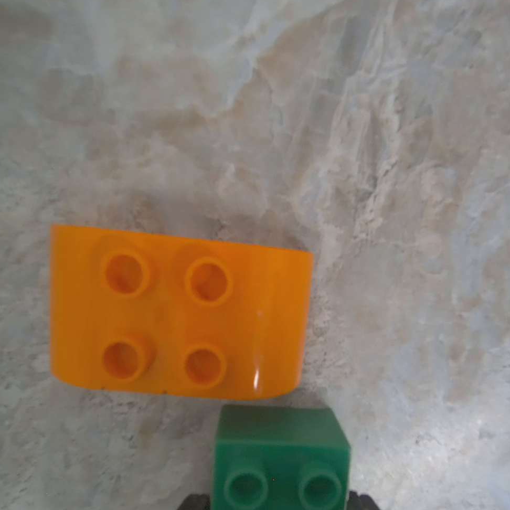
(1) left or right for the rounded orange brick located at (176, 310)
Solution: Pretty sure it's left.
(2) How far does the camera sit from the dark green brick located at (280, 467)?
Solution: Depth: 3.0 inches.
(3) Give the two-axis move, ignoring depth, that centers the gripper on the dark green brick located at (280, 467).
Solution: Shift 0.0 inches to the right and 1.0 inches up.
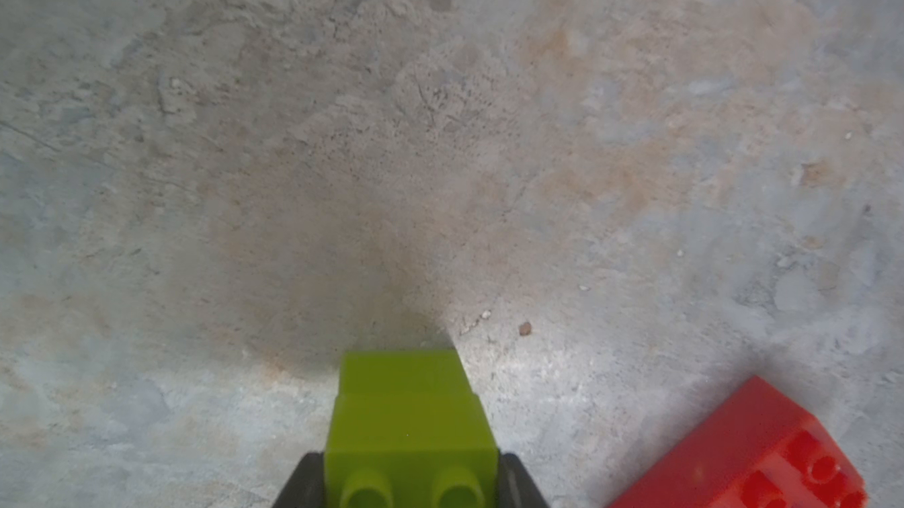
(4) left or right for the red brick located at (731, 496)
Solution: Pretty sure it's right.
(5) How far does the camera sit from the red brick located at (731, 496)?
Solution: Depth: 4.7 inches.
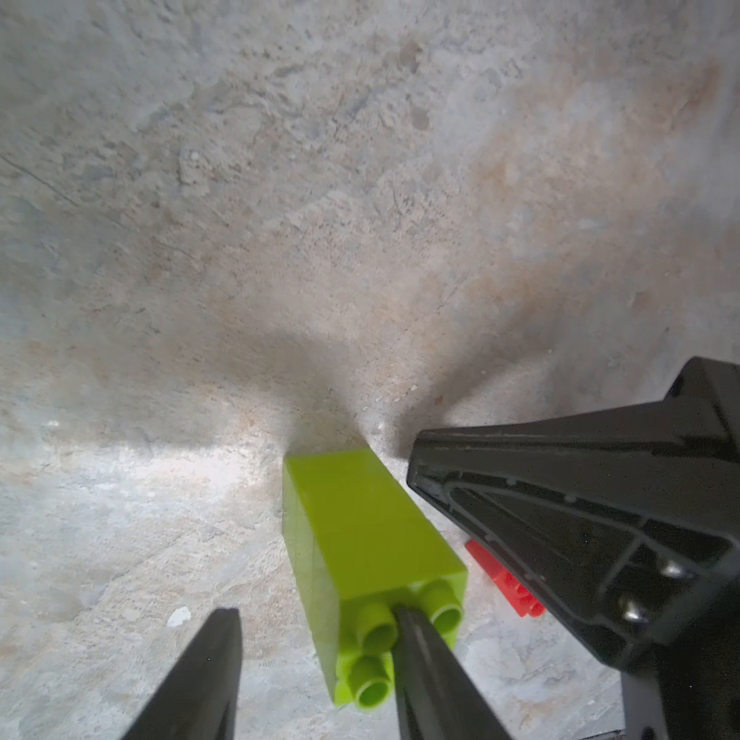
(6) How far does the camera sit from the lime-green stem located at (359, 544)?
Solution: Depth: 3.8 inches.
